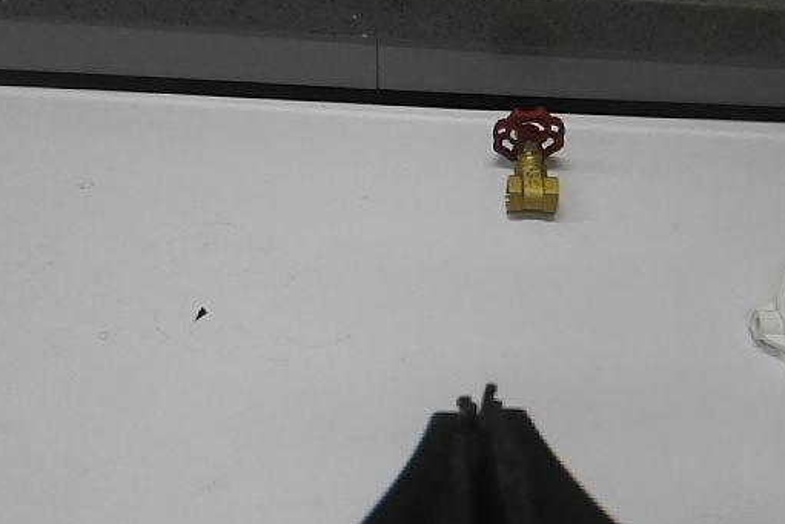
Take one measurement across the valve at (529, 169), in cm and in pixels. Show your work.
Actual span ≈ 7.3 cm
Edges: (529, 109), (529, 211)
Span in the image = 211 - 109 = 102 px
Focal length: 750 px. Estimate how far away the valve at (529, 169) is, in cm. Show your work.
Distance = focal length · actual span / span in the image = 750 · 7.3 / 102 = 53.7 cm
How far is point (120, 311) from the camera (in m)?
0.433
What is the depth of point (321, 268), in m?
0.466
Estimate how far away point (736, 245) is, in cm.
50.4
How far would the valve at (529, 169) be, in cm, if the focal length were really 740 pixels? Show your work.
Distance = focal length · actual span / span in the image = 740 · 7.3 / 102 = 53.0 cm
